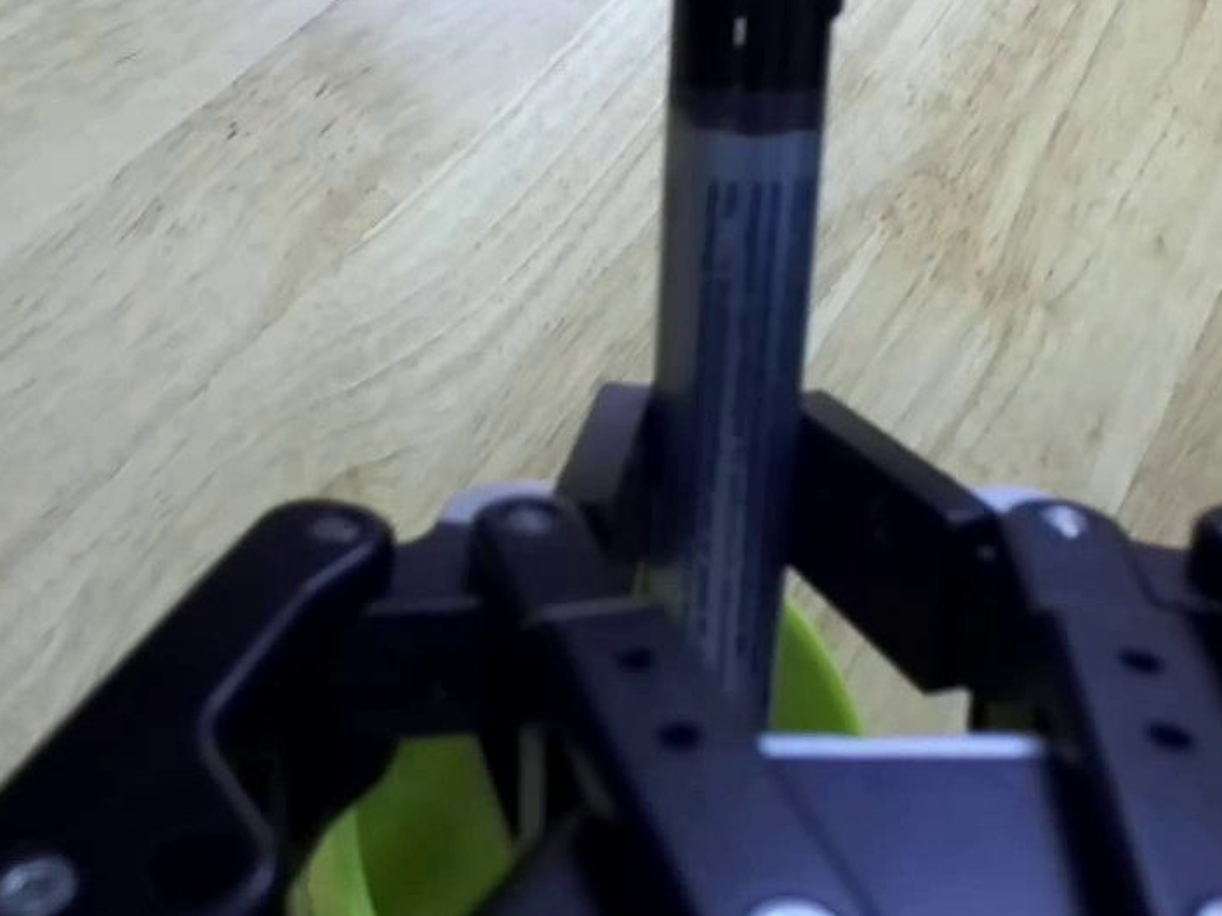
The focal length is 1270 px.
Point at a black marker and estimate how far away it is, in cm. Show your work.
Location: (741, 244)
Opposite edges: (662, 220), (816, 233)
Size in pixels = sqrt((816 - 662)**2 + (233 - 220)**2) = 155 px
Physical size ~ 1.8 cm
Distance from the camera = focal length * physical size / size in pixels = 1270 * 1.8 / 155 = 14.7 cm
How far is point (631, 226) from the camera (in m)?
0.343
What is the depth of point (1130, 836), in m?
0.076
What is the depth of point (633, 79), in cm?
36.4
